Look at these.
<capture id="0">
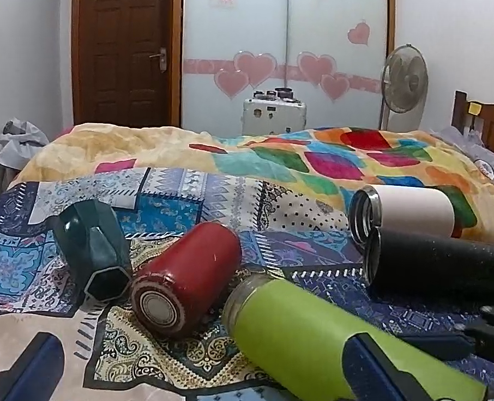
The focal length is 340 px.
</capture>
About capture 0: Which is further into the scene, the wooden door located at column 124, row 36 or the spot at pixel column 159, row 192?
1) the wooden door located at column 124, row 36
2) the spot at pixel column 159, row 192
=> 1) the wooden door located at column 124, row 36
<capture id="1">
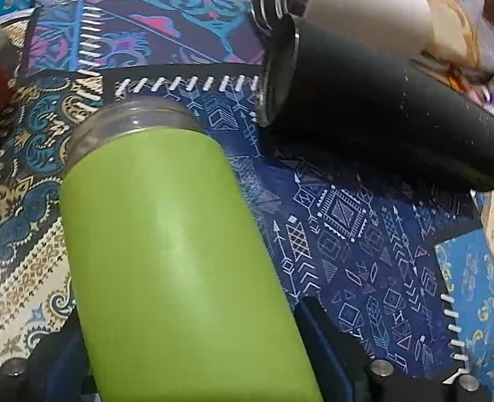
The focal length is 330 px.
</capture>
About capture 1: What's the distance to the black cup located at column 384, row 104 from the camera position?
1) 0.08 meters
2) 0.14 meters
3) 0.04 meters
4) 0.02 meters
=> 2) 0.14 meters
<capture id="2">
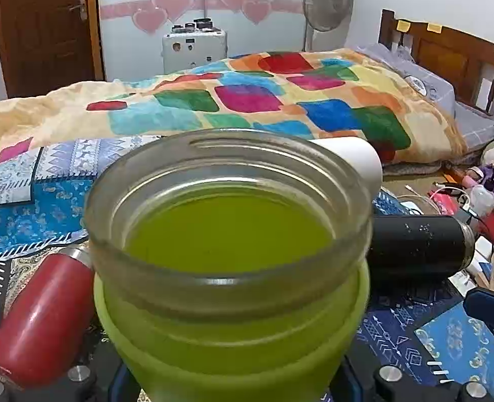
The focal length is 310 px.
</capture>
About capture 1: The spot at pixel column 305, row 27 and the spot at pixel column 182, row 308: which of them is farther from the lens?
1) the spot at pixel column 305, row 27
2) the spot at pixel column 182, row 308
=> 1) the spot at pixel column 305, row 27
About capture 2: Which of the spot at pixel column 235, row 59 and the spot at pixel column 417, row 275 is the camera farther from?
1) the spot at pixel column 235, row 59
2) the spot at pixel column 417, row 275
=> 1) the spot at pixel column 235, row 59
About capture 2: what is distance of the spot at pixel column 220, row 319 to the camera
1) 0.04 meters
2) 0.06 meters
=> 1) 0.04 meters
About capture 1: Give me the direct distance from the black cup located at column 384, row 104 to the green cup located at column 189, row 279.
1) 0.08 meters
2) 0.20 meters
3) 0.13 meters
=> 3) 0.13 meters
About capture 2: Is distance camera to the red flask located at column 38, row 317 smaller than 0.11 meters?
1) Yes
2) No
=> 2) No
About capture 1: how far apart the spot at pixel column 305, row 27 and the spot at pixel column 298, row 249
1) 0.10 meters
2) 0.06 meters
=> 1) 0.10 meters
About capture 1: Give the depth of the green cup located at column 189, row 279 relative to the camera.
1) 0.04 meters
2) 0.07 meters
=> 2) 0.07 meters
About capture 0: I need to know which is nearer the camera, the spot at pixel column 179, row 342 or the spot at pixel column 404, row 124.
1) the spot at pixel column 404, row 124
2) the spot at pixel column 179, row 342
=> 2) the spot at pixel column 179, row 342
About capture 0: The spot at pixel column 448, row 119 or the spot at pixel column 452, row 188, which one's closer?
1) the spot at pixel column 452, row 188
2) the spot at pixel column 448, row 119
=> 1) the spot at pixel column 452, row 188
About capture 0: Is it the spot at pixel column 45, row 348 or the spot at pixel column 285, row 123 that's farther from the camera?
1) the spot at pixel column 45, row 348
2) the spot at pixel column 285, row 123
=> 2) the spot at pixel column 285, row 123
